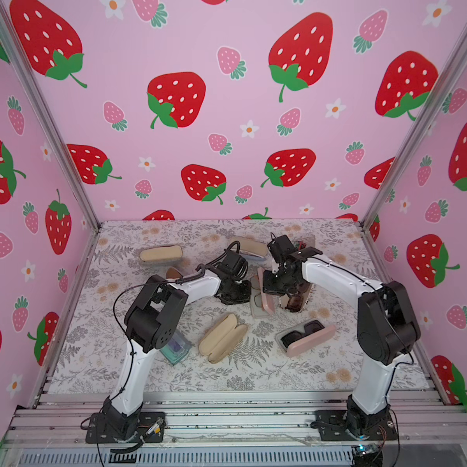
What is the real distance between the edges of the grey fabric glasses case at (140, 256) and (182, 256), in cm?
16.6
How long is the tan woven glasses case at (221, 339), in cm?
14.4
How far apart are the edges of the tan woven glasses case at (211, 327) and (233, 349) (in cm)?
9.4
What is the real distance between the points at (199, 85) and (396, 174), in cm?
76.8
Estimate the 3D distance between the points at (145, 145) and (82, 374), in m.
0.768
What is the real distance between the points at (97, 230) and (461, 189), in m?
1.284
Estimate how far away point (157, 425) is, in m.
0.735
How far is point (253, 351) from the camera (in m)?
0.888
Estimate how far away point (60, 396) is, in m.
0.820
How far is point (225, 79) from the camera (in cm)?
84.1
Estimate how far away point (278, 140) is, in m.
0.982
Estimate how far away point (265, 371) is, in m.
0.847
